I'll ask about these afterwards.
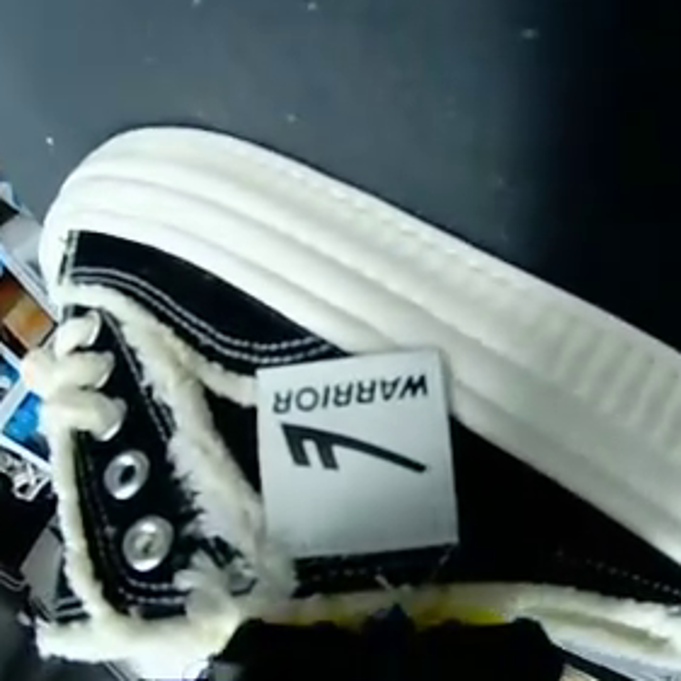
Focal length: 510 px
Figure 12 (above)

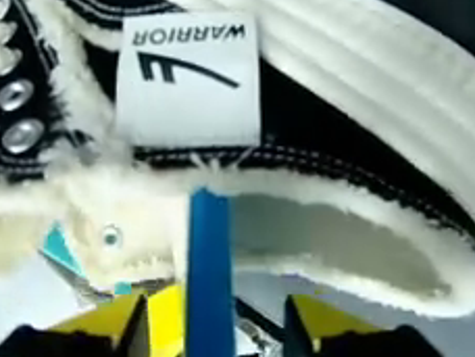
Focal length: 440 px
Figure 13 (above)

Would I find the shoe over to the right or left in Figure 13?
right
